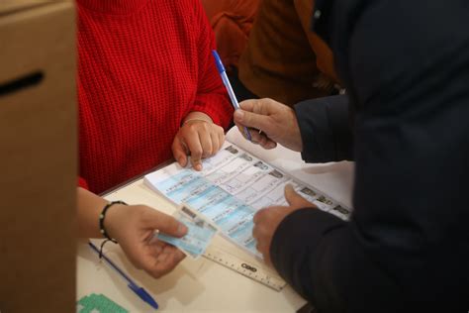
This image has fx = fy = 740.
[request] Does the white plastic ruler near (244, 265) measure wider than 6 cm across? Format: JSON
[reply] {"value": false}
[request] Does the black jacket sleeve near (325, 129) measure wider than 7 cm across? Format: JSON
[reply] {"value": true}
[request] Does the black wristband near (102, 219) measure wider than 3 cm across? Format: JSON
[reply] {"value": true}
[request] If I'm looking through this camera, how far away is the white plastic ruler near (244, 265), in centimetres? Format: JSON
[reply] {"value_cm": 116.2}
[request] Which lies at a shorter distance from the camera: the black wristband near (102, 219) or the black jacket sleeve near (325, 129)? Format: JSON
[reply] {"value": "black wristband"}
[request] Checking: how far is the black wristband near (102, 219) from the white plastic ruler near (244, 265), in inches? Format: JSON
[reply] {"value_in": 9.2}
